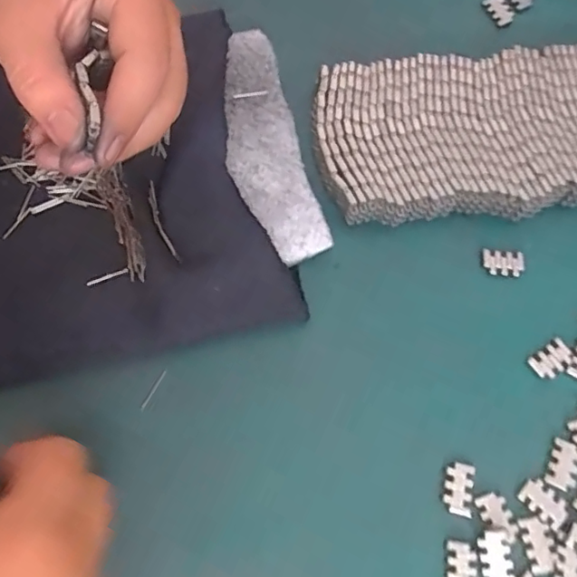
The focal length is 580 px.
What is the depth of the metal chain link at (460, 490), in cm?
25.0
